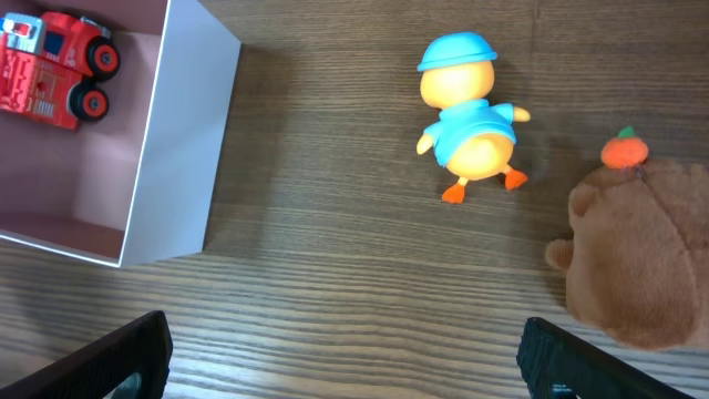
Picture-wise, is the red plastic toy at pixel (60, 57) up or down from the brown plush toy at pixel (634, 259)?
Answer:
up
With respect to the brown plush toy at pixel (634, 259), is the red plastic toy at pixel (60, 57) on the right or the left as seen in the photo?
Answer:
left
Would the fingertips overshoot the red plastic toy at pixel (60, 57) if the gripper advanced 10 centimeters?
Answer:
no
